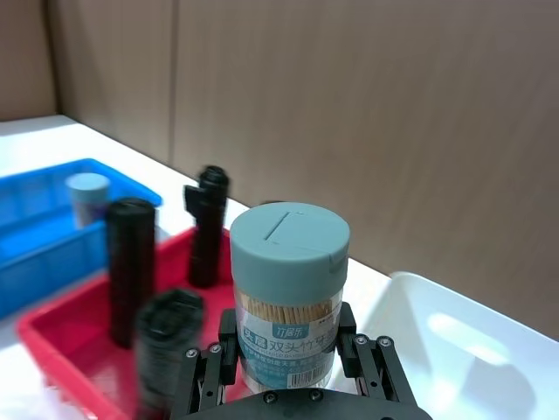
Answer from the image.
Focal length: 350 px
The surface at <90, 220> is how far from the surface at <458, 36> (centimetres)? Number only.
52.3
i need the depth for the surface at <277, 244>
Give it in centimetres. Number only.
11.7
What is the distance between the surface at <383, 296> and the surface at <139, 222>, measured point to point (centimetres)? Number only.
24.9
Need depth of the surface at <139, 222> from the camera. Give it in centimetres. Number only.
28.9
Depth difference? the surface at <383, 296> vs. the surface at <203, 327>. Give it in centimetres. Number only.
14.5
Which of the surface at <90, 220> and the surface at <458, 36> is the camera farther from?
surface at <90, 220>
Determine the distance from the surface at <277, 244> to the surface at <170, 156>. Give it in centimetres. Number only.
65.9
